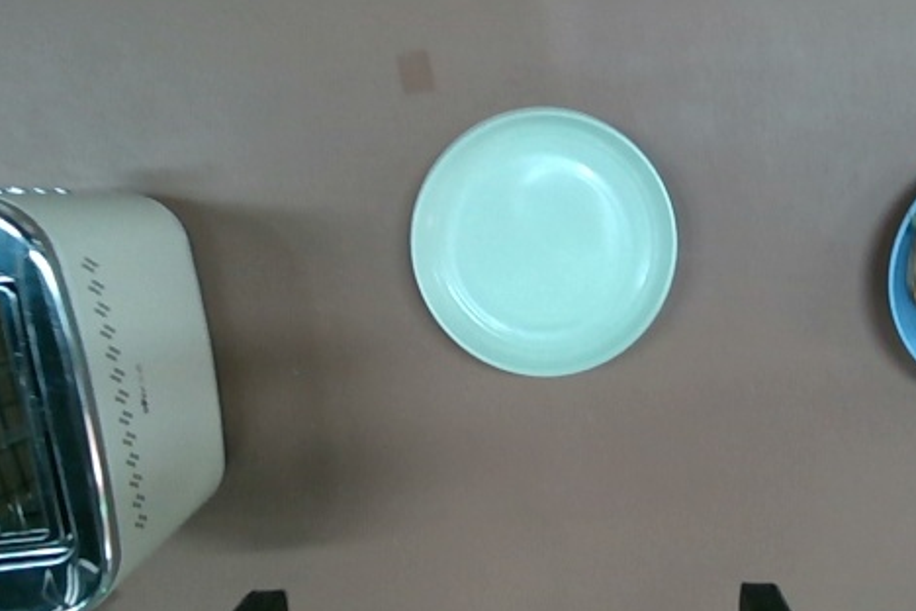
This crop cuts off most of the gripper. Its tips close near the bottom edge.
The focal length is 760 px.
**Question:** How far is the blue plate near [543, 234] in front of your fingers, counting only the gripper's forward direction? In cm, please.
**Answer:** 43.0 centimeters.

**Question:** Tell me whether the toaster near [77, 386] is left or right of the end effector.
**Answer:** Left.

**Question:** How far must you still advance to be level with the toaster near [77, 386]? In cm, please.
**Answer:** 25.2 centimeters.

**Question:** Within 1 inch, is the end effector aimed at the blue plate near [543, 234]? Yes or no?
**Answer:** No.

